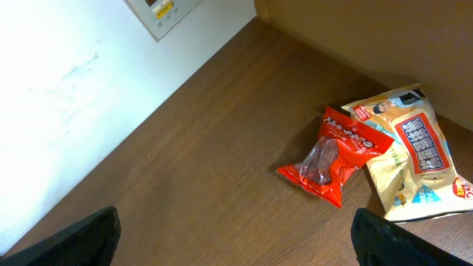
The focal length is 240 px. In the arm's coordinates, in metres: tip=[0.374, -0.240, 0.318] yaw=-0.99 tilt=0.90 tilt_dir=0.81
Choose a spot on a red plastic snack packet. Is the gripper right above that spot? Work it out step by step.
Red plastic snack packet: at (333, 159)
Going straight down, the gripper lands at: (290, 239)
Gap right in the image ≈ 0.076 m
Gap up in the image ≈ 0.109 m
Image right, in the arm's axes = (cos(yaw), sin(yaw)) = (cos(-0.99), sin(-0.99)) = (0.549, -0.836)
Image up, in the arm's axes = (-sin(yaw), cos(yaw)) = (0.836, 0.549)
Move = gap right * image right + gap up * image up = 0.076 * (0.549, -0.836) + 0.109 * (0.836, 0.549) = (0.133, -0.004) m
New position = tip + move = (0.374, -0.240) + (0.133, -0.004) = (0.507, -0.244) m
Distance to move = sqrt(0.133^2 + (-0.004)^2) = 0.133 m
Lined up (within 0.02 m)? 0.133 >= 0.02, so no
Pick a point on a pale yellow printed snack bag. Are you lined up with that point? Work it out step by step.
Pale yellow printed snack bag: at (410, 151)
Going straight down, the gripper lands at: (290, 239)
Gap right in the image ≈ 0.186 m
Gap up in the image ≈ 0.119 m
Image right, in the arm's axes = (cos(yaw), sin(yaw)) = (cos(-0.99), sin(-0.99)) = (0.549, -0.836)
Image up, in the arm's axes = (-sin(yaw), cos(yaw)) = (0.836, 0.549)
Move = gap right * image right + gap up * image up = 0.186 * (0.549, -0.836) + 0.119 * (0.836, 0.549) = (0.202, -0.090) m
New position = tip + move = (0.374, -0.240) + (0.202, -0.090) = (0.576, -0.330) m
Distance to move = sqrt(0.202^2 + (-0.090)^2) = 0.221 m
Lined up (within 0.02 m)? 0.221 >= 0.02, so no
